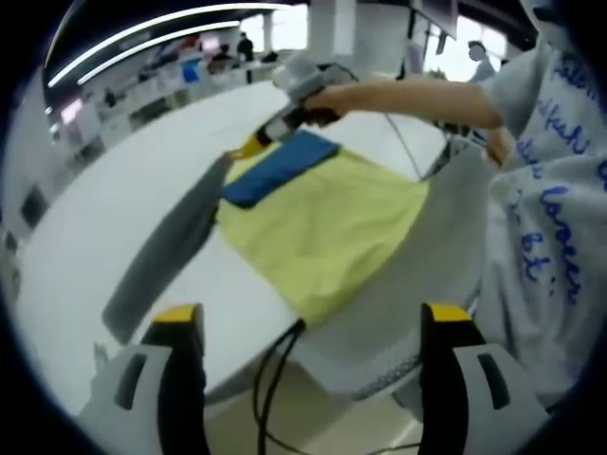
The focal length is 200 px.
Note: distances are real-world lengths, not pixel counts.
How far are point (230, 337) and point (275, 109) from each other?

about 75.2cm

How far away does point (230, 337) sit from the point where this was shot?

about 20.6cm

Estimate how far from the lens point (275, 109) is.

about 68.4cm

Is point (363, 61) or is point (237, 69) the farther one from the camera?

point (363, 61)

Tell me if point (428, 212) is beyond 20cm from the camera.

yes

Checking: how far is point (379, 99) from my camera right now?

about 24.6cm

